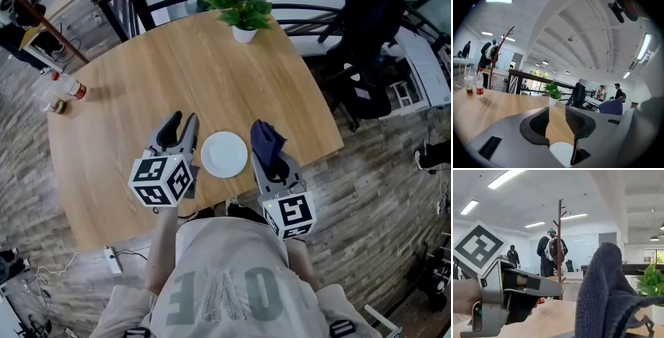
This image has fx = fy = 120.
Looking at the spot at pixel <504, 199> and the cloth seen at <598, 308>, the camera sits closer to the cloth seen at <598, 308>.
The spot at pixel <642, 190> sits 10.6 feet from the camera.
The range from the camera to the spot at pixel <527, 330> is 1.6 feet.
